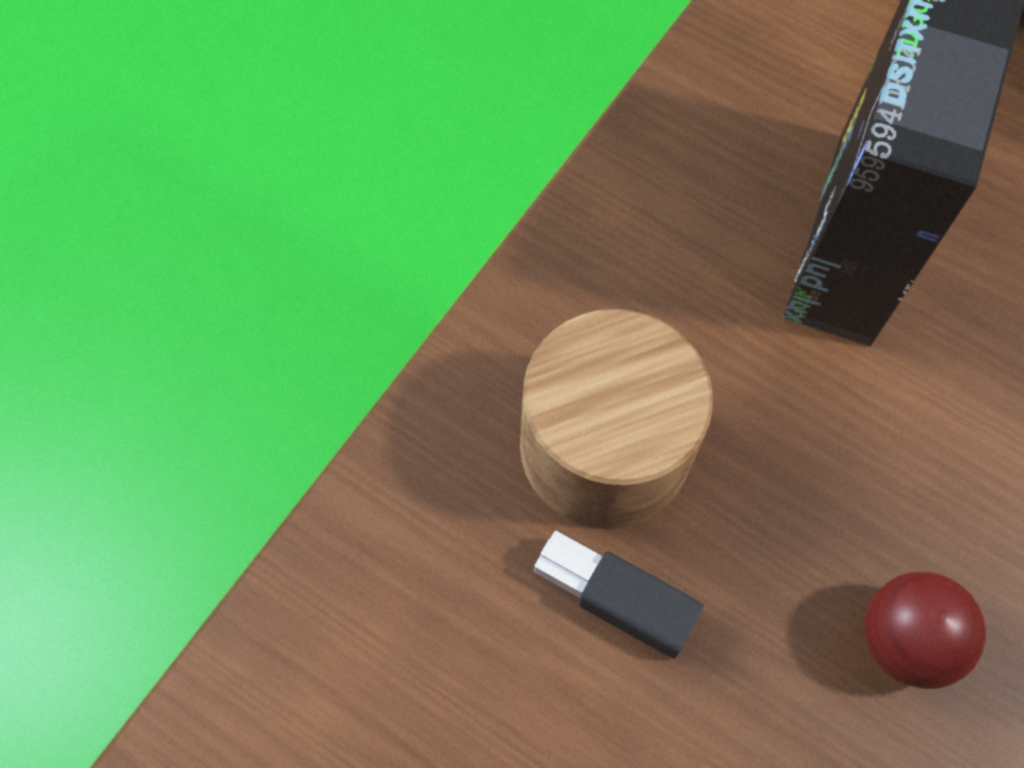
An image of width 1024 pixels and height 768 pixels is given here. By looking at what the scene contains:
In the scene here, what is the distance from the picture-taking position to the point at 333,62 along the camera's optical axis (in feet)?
5.070

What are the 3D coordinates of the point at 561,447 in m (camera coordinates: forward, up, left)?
(0.319, -0.016, -0.013)

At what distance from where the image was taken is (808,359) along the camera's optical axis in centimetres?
37.5

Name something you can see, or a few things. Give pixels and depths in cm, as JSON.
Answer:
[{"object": "ball", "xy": [925, 630], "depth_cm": 31.4}, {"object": "box", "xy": [904, 162], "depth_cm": 29.6}]

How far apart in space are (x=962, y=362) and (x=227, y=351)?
1.111 m

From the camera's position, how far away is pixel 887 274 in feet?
1.112

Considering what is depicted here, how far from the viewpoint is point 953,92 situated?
0.996ft

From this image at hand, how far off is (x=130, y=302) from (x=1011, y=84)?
1162 mm

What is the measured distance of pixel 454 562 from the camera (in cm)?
34.9

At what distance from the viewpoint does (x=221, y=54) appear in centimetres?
154.8

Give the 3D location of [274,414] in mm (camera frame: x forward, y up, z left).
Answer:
(1359, -33, 260)

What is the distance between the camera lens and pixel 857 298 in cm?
35.5

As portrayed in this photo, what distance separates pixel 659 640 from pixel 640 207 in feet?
0.462

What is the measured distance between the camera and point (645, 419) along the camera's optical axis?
12.71 inches

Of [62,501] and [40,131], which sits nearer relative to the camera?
[62,501]

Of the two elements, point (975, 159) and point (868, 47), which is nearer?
point (975, 159)

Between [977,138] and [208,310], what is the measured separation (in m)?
1.200

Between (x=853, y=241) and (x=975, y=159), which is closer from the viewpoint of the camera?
(x=975, y=159)
